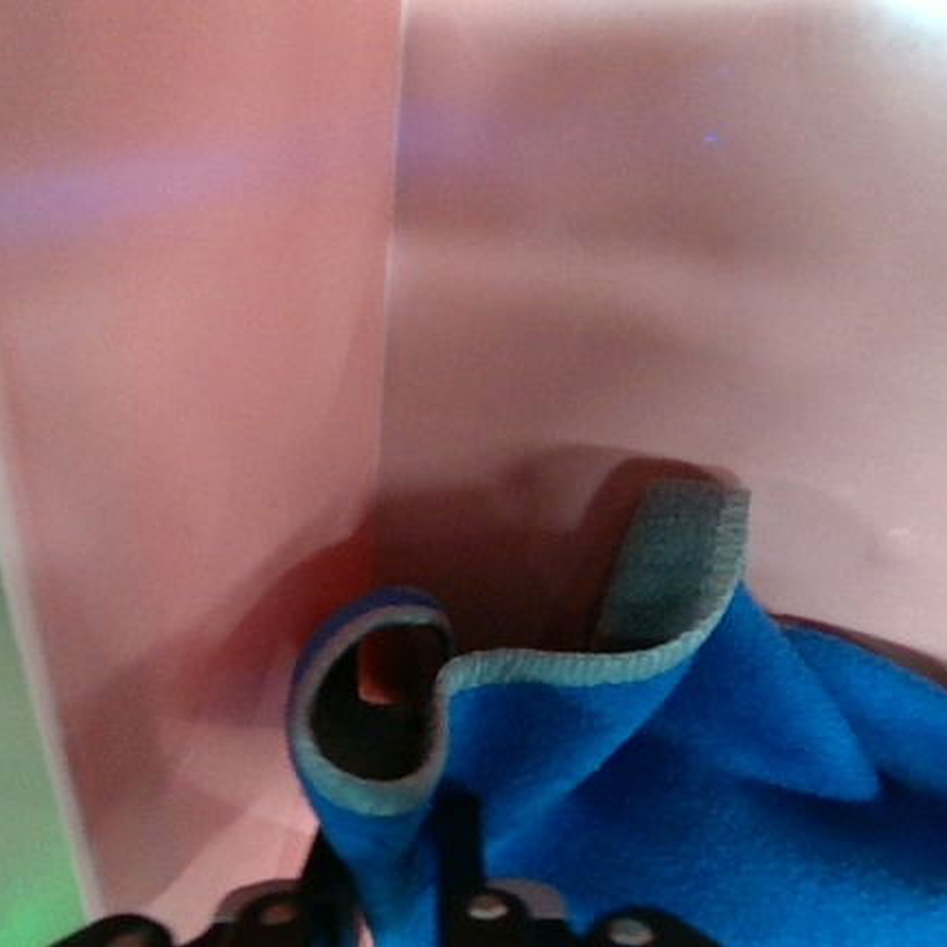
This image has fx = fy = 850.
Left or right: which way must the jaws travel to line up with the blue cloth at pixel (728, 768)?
right
